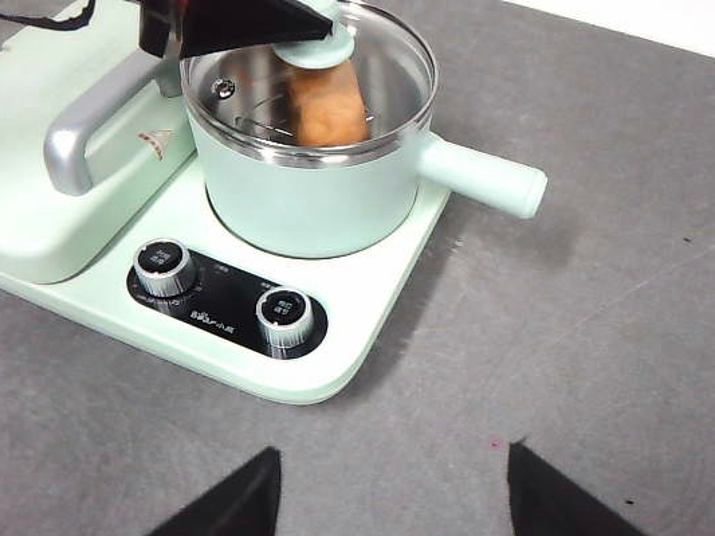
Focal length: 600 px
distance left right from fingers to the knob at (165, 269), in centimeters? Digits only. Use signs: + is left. +13.8
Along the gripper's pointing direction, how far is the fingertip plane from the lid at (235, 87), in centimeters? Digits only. 32.1
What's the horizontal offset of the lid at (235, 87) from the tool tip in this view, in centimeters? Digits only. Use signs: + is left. +10.3
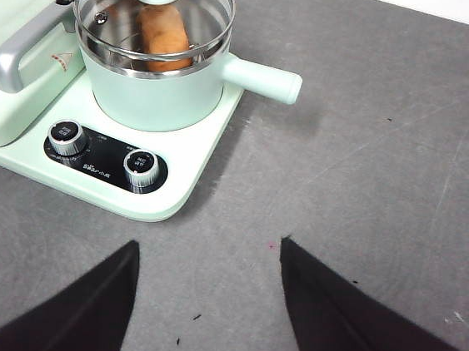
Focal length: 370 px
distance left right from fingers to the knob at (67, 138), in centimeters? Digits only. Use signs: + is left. +13.9
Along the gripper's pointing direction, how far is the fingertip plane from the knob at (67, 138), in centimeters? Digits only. 25.0
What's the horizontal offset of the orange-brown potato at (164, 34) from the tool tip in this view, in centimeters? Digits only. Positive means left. +4.5
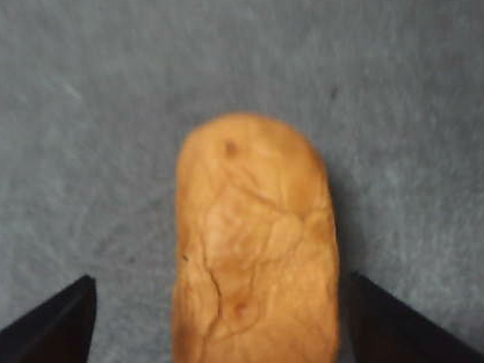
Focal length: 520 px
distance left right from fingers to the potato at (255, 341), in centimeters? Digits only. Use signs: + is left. -0.8
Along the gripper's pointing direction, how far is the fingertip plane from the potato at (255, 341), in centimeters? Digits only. 0.9
